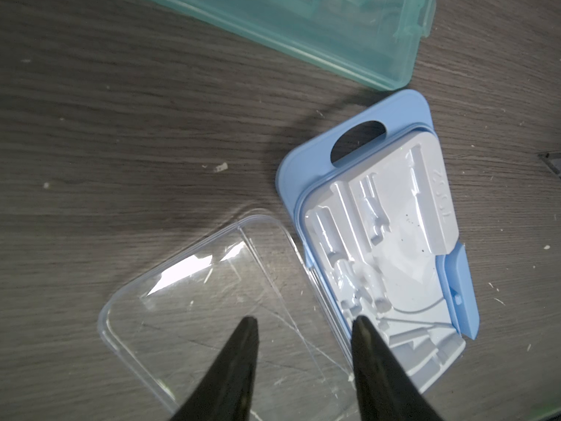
The white moulded insert located at column 392, row 239 lies roughly 0.086 m from the fingertips.
